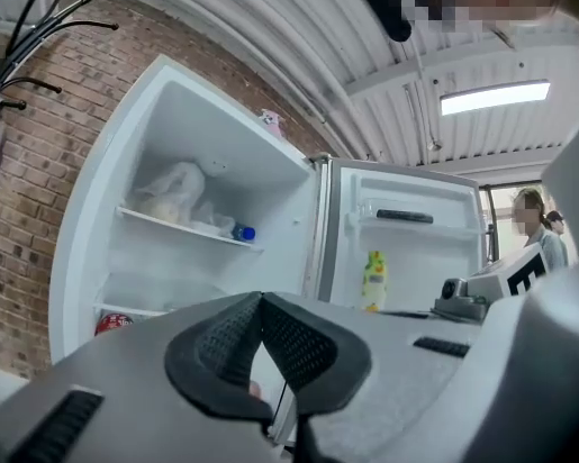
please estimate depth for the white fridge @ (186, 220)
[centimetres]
Close to 44.0 centimetres.
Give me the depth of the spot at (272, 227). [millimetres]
518 millimetres from the camera.
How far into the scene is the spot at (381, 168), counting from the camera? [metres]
About 0.407 metres from the camera.
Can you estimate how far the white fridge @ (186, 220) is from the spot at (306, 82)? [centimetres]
They're about 138.7 centimetres apart.
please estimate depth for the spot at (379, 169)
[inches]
The camera is 16.0 inches from the spot at (379, 169).
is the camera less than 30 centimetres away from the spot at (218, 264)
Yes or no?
no
